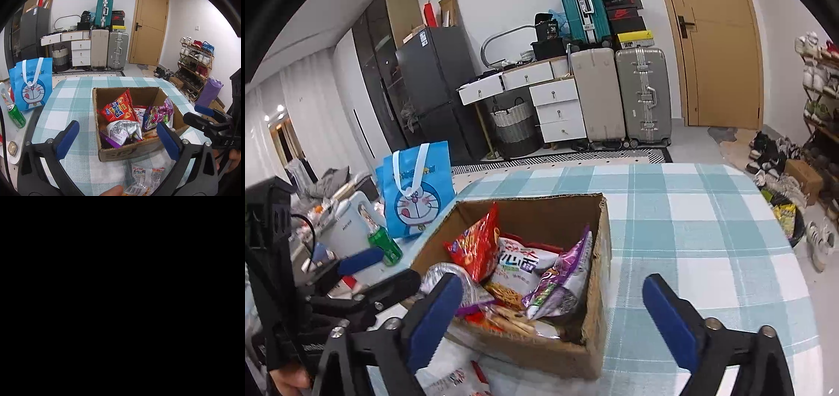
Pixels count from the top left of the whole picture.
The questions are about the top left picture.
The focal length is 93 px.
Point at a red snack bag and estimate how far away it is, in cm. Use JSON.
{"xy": [118, 110], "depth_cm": 23.5}
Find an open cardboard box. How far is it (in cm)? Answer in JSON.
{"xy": [131, 152], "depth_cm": 16.8}
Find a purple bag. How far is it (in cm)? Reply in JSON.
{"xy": [158, 115], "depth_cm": 26.0}
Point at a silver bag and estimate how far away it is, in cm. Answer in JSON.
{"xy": [123, 131], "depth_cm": 17.5}
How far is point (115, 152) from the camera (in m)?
0.149
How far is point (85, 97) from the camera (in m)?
0.430
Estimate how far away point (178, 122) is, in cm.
22.3
